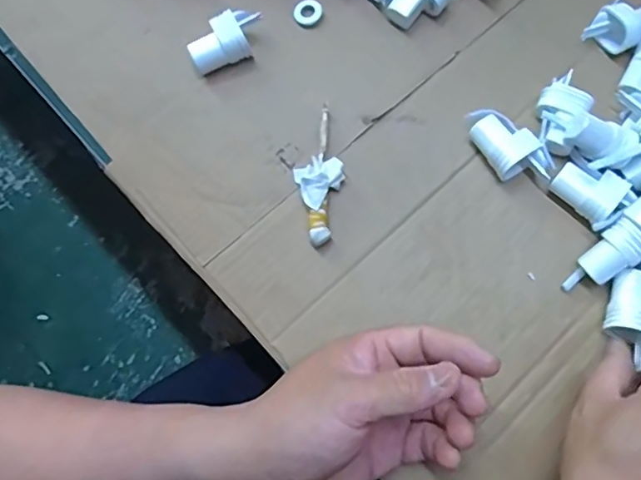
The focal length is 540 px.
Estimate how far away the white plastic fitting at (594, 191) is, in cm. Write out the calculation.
Endpoints: (563, 166), (616, 208)
Real span ≈ 4.8 cm
Span in pixels = √((616 − 563)² + (208 − 166)²) = 68 px
Depth = focal length × real span ÷ span in pixels = 540 × 4.8 ÷ 68 = 38.1 cm
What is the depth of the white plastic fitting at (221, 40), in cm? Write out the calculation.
Endpoints: (186, 46), (259, 16)
Real span ≈ 6.1 cm
Span in pixels = √((259 − 186)² + (46 − 16)²) = 79 px
Depth = focal length × real span ÷ span in pixels = 540 × 6.1 ÷ 79 = 41.7 cm
